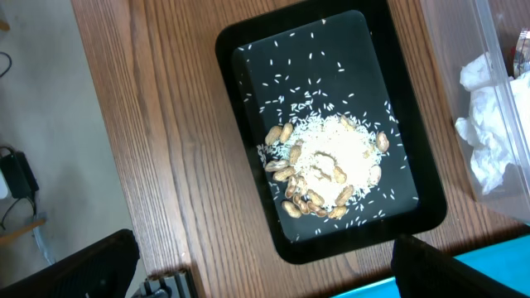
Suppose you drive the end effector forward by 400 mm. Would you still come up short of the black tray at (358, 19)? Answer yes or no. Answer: No.
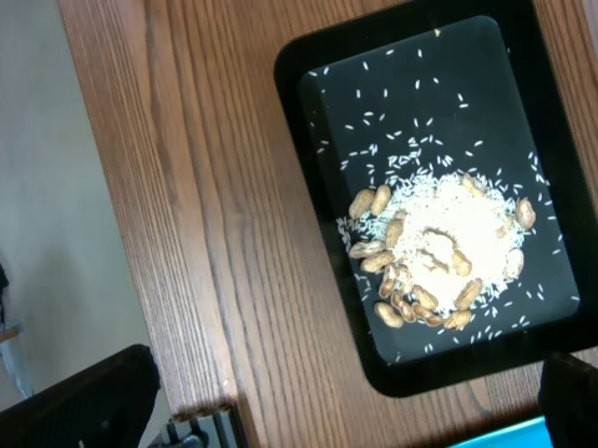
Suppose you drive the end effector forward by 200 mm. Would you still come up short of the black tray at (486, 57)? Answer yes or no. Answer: Yes.
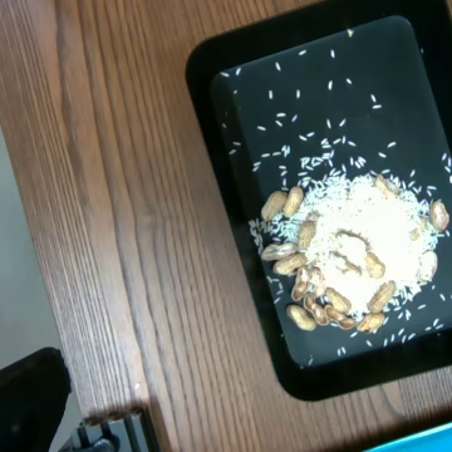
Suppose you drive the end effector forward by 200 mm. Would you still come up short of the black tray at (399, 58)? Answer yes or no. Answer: Yes.
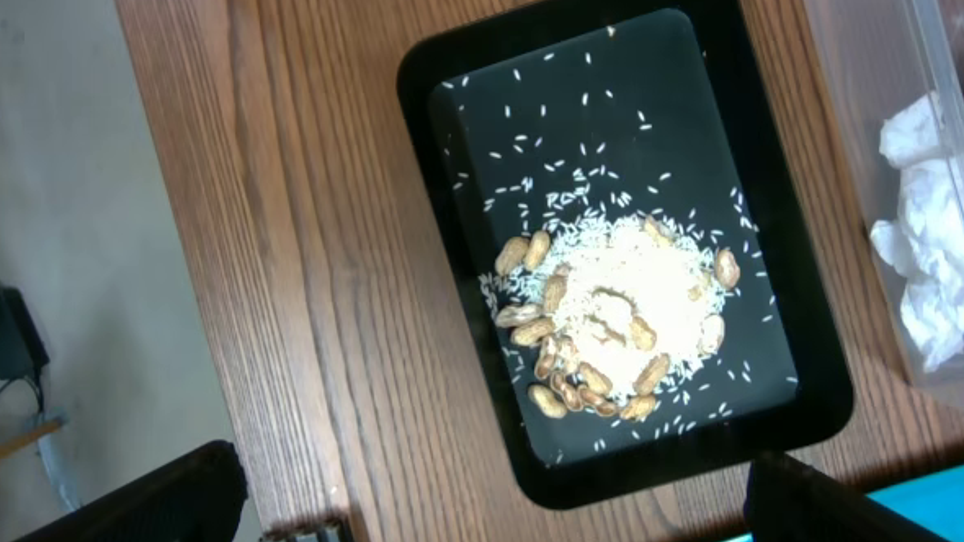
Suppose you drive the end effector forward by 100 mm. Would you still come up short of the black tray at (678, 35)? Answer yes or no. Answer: Yes.
